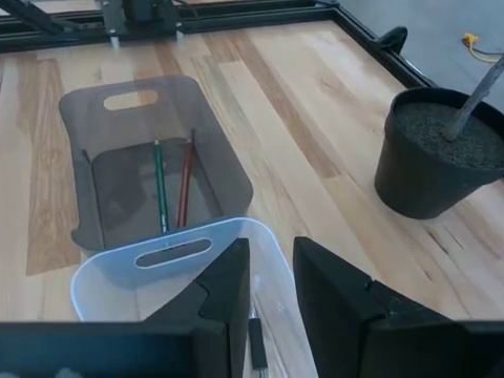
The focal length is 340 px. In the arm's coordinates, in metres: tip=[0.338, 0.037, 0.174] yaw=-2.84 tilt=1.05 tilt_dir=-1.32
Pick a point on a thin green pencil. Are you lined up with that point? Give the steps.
Thin green pencil: at (158, 146)
Going straight down, the gripper lands at: (232, 377)
Gap right in the image ≈ -0.092 m
Gap up in the image ≈ 0.245 m
Image right, in the arm's axes = (cos(yaw), sin(yaw)) = (cos(-2.84), sin(-2.84)) = (-0.955, -0.297)
Image up, in the arm's axes = (-sin(yaw), cos(yaw)) = (0.297, -0.955)
Move = gap right × image right + gap up × image up = -0.092 × (-0.955, -0.297) + 0.245 × (0.297, -0.955) = (0.161, -0.207) m
Target = tip + move = (0.338, 0.037) + (0.161, -0.207) = (0.499, -0.170) m
Length of the move = √(0.161² + (-0.207)²) = 0.262 m
Lined up (within 0.02 m)? 0.262 ≥ 0.02, so no
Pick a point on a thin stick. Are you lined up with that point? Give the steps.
Thin stick: at (456, 125)
Going straight down, the gripper lands at: (232, 377)
Gap right in the image ≈ 0.201 m
Gap up in the image ≈ 0.194 m
Image right, in the arm's axes = (cos(yaw), sin(yaw)) = (cos(-2.84), sin(-2.84)) = (-0.955, -0.297)
Image up, in the arm's axes = (-sin(yaw), cos(yaw)) = (0.297, -0.955)
Move = gap right × image right + gap up × image up = 0.201 × (-0.955, -0.297) + 0.194 × (0.297, -0.955) = (-0.134, -0.245) m
Target = tip + move = (0.338, 0.037) + (-0.134, -0.245) = (0.204, -0.208) m
Length of the move = √((-0.134)² + (-0.245)²) = 0.279 m
Lined up (within 0.02 m)? 0.279 ≥ 0.02, so no
